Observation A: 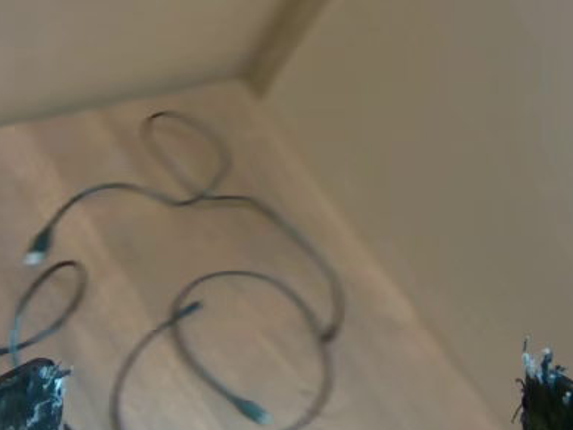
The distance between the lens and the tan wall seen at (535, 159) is 58 centimeters.
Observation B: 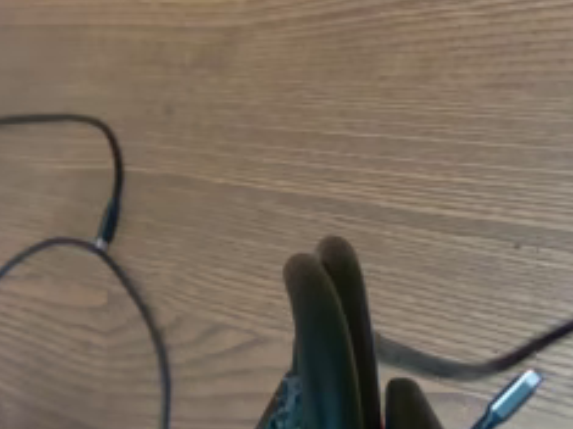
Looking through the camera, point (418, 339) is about 43 centimeters away.
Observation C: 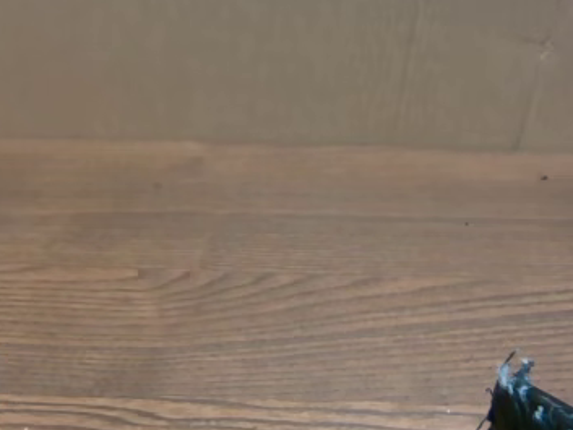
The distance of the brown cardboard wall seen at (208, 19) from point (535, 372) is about 44 centimeters.
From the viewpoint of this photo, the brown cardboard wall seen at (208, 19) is 56 centimeters away.
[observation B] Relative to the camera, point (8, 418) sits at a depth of 58 centimeters.
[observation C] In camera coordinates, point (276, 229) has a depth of 46 centimeters.
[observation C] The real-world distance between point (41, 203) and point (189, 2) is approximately 26 centimeters.
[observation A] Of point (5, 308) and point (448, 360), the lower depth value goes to point (5, 308).
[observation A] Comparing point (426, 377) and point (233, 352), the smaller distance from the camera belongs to point (233, 352).
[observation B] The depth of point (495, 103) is 45 centimeters.
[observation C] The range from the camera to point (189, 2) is 54 centimeters.
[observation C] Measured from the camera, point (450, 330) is 36 centimeters away.
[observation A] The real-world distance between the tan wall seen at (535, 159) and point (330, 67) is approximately 33 centimeters.
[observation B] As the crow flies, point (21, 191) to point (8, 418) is 18 centimeters.
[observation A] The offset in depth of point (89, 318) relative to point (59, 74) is -8 centimeters.
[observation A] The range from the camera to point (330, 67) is 73 centimeters.
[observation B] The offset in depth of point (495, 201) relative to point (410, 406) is 35 centimeters.
